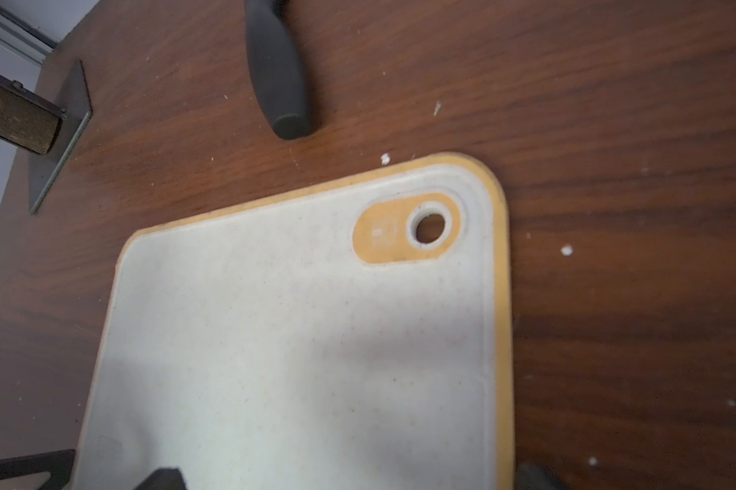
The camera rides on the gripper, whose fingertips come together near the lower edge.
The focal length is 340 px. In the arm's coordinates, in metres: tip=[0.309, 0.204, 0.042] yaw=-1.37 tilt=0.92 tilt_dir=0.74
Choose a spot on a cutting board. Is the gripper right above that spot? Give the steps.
Cutting board: pixel (305, 362)
Spot straight below the gripper: (379, 459)
Gap right in the picture: about -0.032 m
Gap up in the picture: about 0.032 m
Picture right, in the arm's axes = (cos(yaw), sin(yaw)) = (cos(-1.37), sin(-1.37)) = (0.199, -0.980)
Picture up, in the arm's axes = (-sin(yaw), cos(yaw)) = (0.980, 0.199)
Move = gap right * picture right + gap up * picture up = -0.032 * (0.199, -0.980) + 0.032 * (0.980, 0.199) = (0.025, 0.038) m
Target = tip + move = (0.309, 0.204) + (0.025, 0.038) = (0.334, 0.242) m
Length of the move = sqrt(0.025^2 + 0.038^2) = 0.045 m
Lined up (within 0.02 m)? 0.045 >= 0.02, so no
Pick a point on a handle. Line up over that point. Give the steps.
Handle: pixel (275, 66)
Spot straight below the gripper: (379, 459)
Gap right in the picture: about -0.050 m
Gap up in the picture: about 0.177 m
Picture right, in the arm's axes = (cos(yaw), sin(yaw)) = (cos(-1.37), sin(-1.37)) = (0.199, -0.980)
Picture up, in the arm's axes = (-sin(yaw), cos(yaw)) = (0.980, 0.199)
Move = gap right * picture right + gap up * picture up = -0.050 * (0.199, -0.980) + 0.177 * (0.980, 0.199) = (0.164, 0.084) m
Target = tip + move = (0.309, 0.204) + (0.164, 0.084) = (0.473, 0.288) m
Length of the move = sqrt(0.164^2 + 0.084^2) = 0.184 m
Lined up before moving (within 0.02 m)? 0.184 >= 0.02, so no
